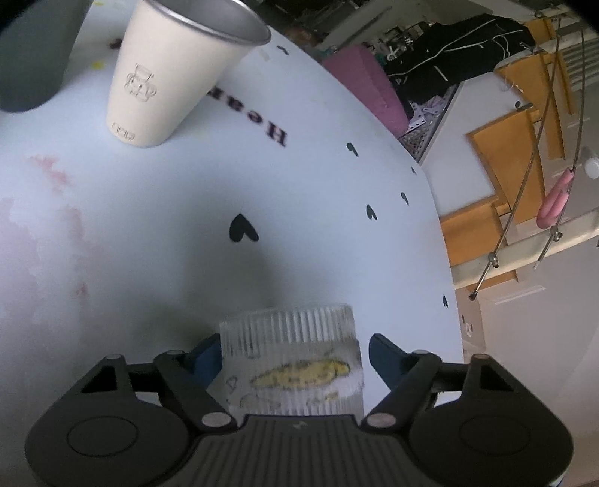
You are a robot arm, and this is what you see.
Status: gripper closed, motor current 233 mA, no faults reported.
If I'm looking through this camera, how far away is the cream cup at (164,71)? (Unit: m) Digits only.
0.098

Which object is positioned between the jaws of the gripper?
A ribbed, translucent object with a yellow drawing is between the jaws.

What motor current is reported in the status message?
The reported motor current is 233 mA.

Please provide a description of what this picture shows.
A black gripper holds a ribbed, translucent object bearing a yellow drawing, above a white surface with dark heart prints where a cream cup and a dark grey object also stand.

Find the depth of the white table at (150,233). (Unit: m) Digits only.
0.146

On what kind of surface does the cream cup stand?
A white surface with dark hearts

